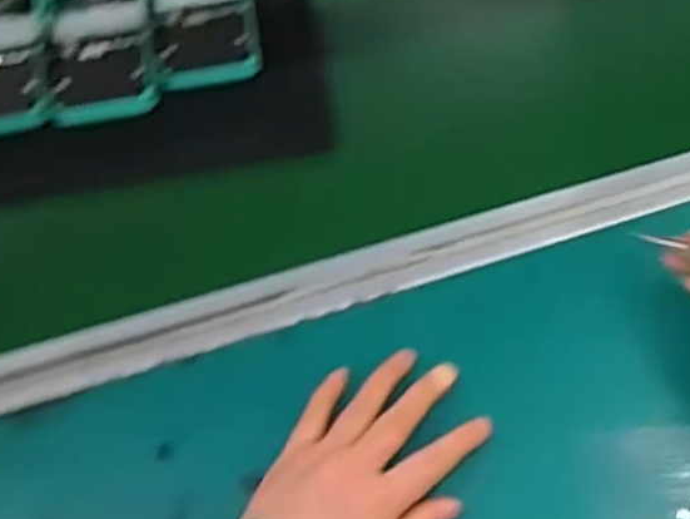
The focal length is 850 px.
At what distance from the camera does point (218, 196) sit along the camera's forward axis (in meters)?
0.735

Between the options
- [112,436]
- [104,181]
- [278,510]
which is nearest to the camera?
[278,510]

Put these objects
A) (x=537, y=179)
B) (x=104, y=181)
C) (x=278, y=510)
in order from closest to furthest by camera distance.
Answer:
(x=278, y=510) < (x=537, y=179) < (x=104, y=181)

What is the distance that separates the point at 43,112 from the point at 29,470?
26.7 cm

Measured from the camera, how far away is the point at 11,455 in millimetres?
502

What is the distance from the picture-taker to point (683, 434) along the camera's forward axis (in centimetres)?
49.1

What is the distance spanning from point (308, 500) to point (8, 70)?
0.420 meters

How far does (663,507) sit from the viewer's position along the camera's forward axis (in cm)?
47.7

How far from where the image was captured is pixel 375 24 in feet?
2.449

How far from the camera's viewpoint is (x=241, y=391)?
51.0 cm

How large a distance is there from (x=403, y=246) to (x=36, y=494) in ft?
0.840

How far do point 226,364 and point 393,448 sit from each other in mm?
121

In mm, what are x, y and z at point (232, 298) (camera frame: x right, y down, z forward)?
(-68, 24, 537)

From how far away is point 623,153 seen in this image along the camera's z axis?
661 millimetres

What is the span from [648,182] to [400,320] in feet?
0.661

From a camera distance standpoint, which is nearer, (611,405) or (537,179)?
(611,405)

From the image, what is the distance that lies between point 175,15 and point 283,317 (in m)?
0.275

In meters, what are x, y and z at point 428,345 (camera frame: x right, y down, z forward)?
(0.052, 0.052, 0.514)

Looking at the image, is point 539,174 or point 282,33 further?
point 282,33

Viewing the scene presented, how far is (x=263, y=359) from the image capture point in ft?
1.720

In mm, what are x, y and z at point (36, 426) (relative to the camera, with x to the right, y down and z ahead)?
(-173, 95, 508)

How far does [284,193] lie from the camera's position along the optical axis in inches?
30.09

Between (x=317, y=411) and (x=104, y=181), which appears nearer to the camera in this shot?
(x=317, y=411)
